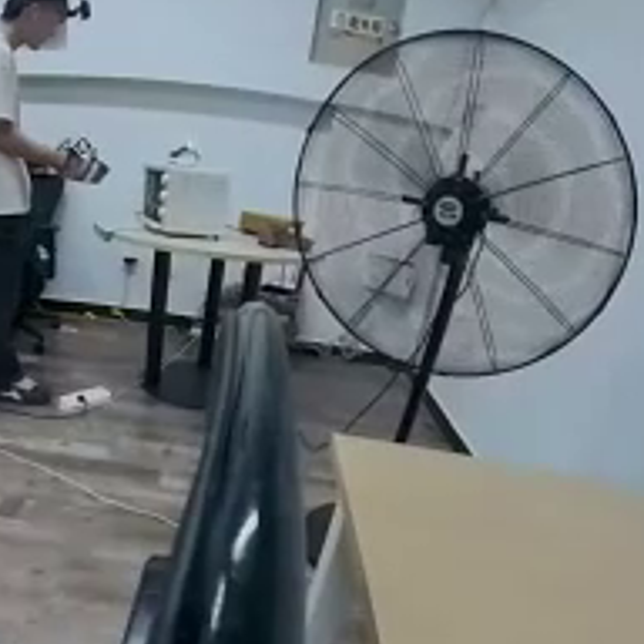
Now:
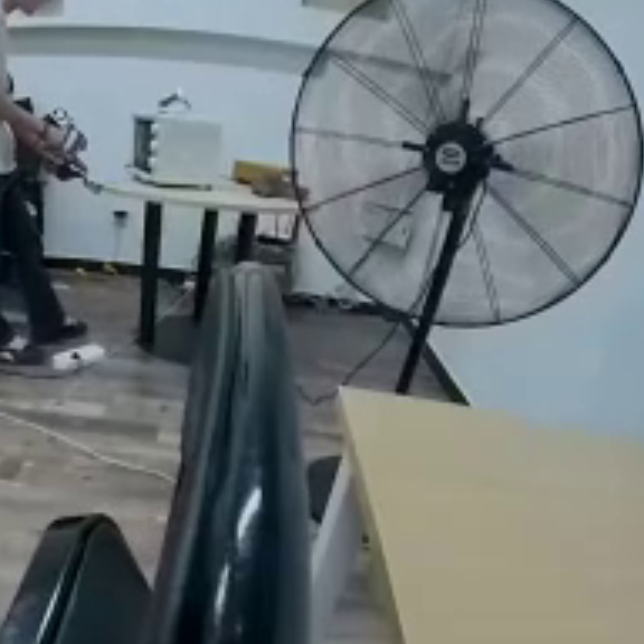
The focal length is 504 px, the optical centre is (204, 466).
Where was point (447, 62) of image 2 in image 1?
[447, 116]
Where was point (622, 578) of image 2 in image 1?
[612, 625]
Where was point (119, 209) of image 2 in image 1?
[128, 256]
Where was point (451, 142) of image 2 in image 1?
[448, 196]
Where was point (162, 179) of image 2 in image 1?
[171, 228]
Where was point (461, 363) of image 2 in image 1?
[461, 412]
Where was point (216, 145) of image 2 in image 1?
[223, 197]
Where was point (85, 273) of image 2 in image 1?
[94, 317]
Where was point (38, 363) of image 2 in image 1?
[45, 404]
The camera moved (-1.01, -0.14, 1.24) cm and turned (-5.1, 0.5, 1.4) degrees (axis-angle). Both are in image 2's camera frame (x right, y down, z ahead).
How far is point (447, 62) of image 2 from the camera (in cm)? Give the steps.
Match in image 1: (447, 116)
Lens distortion: too large to triangulate
Estimated depth: about 84.7 cm
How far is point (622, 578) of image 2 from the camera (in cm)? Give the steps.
Match in image 1: (612, 625)
Lens distortion: too large to triangulate
Estimated depth: about 41.1 cm
